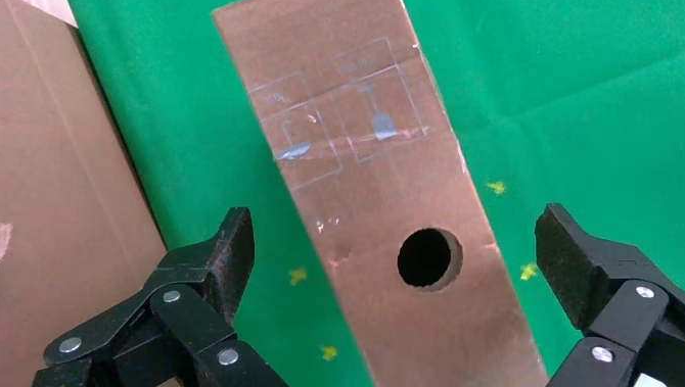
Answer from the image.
the box at x=361, y=150 range from camera: 14 centimetres
sensor-to-surface at x=545, y=27 distance: 36 centimetres
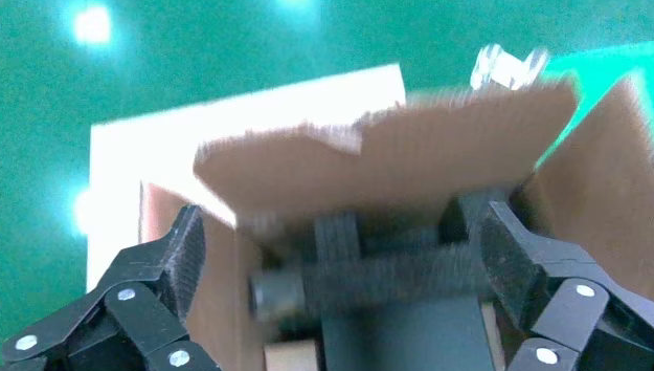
the surface at x=57, y=248 range from camera: 45 centimetres
sensor-to-foam bar at x=371, y=281 distance: 26 centimetres
